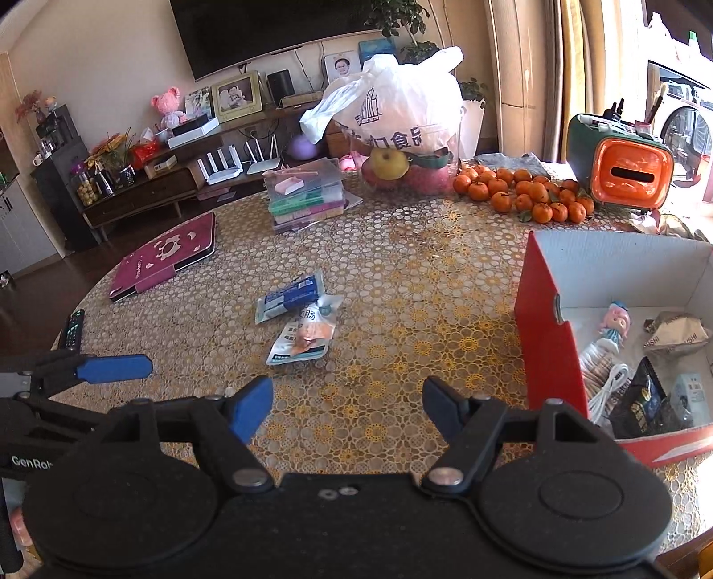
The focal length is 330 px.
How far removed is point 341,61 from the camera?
1.497 m

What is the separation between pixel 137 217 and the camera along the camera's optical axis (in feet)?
7.180

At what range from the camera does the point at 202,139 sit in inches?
60.93

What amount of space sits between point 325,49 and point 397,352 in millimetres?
1859

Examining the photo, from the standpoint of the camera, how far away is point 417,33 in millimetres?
1215

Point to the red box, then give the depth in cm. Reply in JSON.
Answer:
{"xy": [541, 312], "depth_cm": 24.9}

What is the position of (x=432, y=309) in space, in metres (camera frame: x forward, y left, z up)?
(0.376, -0.096, -0.005)

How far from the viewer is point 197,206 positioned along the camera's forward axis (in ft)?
6.473

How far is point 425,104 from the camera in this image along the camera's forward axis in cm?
42.2

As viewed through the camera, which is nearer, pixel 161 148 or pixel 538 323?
pixel 538 323

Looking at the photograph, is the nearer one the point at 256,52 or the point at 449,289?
the point at 449,289

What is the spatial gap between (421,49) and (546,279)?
1.627 m

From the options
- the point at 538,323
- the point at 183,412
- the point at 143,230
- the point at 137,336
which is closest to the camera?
the point at 183,412

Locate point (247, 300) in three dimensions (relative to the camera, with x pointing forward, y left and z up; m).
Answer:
(0.457, 0.143, 0.007)

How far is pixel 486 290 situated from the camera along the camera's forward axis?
14.91 inches

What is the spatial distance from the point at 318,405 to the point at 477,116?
1.642 meters

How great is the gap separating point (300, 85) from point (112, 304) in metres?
1.671

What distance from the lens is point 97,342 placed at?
47.2 centimetres

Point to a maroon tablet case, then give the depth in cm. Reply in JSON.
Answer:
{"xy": [165, 260], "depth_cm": 56.6}

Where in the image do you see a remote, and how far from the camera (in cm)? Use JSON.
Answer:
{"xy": [73, 329], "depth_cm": 49.3}

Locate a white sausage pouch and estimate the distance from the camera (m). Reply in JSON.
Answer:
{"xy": [305, 334], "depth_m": 0.365}
